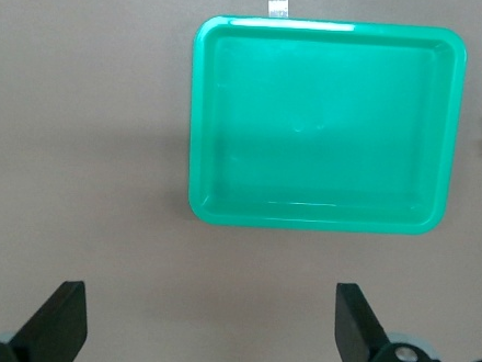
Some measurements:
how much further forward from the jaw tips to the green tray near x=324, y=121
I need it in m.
Close to 0.401 metres.
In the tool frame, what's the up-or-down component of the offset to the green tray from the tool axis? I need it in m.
0.041 metres up in the wrist view.
